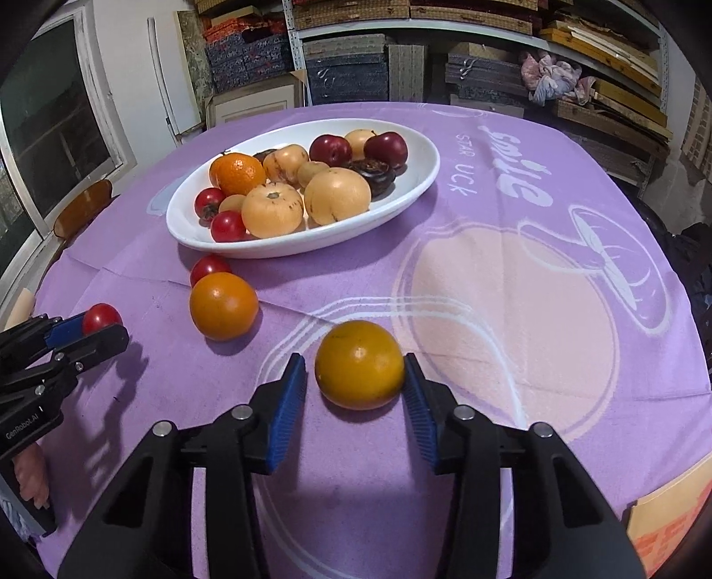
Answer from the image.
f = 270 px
What distance separates the orange fruit at (x=359, y=364) from the camera?
4.0 in or so.
Looking at the orange fruit at (x=359, y=364), how wide is it?
Around 1.5 in across.
Tell me the distance from the camera to the purple printed tablecloth at (x=511, y=290).
I'd estimate 5.9 in.
